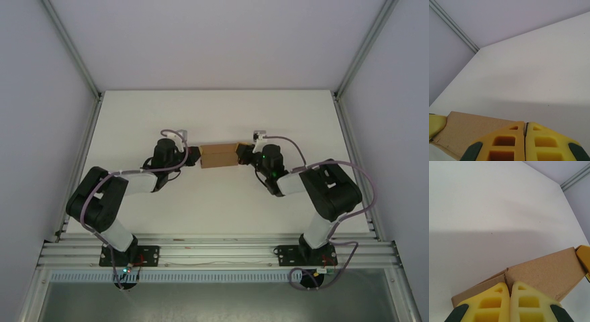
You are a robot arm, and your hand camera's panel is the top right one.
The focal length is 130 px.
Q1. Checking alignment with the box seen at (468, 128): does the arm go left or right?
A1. left

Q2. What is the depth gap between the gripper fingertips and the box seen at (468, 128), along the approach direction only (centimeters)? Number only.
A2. 4.3

